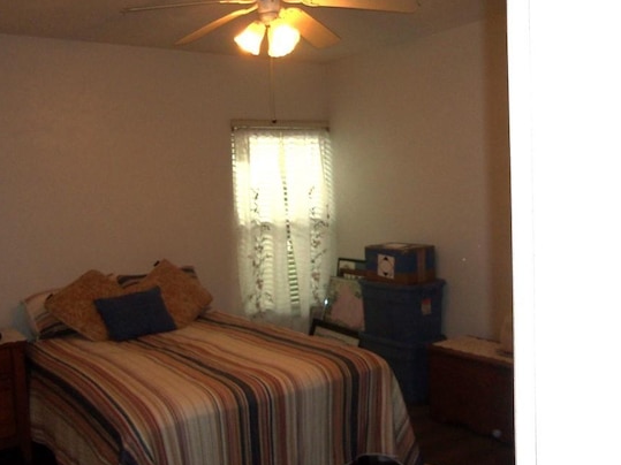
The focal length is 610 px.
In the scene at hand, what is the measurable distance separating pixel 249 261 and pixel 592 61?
4.18 m

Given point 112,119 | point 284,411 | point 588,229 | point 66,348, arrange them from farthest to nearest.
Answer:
1. point 112,119
2. point 66,348
3. point 284,411
4. point 588,229

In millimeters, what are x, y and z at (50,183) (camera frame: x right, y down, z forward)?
(-1648, -310, 3807)

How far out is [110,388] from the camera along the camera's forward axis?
8.67ft

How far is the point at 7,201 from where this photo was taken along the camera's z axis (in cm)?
366

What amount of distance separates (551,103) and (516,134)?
46 millimetres

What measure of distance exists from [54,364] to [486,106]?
2.91m

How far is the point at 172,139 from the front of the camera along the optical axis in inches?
169

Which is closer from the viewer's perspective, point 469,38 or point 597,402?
point 597,402

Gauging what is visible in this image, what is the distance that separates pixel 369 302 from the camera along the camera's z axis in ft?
13.9

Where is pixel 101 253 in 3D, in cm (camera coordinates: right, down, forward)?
(-139, 14, 401)

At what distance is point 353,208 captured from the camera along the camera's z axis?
4.90 metres

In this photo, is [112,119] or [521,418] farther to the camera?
[112,119]

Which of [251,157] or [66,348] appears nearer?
[66,348]

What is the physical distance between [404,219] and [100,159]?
216 centimetres

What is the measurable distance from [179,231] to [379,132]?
1.66m

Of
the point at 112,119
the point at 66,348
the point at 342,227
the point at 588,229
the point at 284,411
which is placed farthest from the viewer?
the point at 342,227

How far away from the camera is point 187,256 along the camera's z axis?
4382 millimetres

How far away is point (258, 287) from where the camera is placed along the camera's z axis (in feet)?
15.3

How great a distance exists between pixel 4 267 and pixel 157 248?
991 mm

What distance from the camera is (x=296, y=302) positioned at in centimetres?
488

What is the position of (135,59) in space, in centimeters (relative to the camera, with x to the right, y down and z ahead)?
(-119, -118, 411)

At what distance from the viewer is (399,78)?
442 centimetres
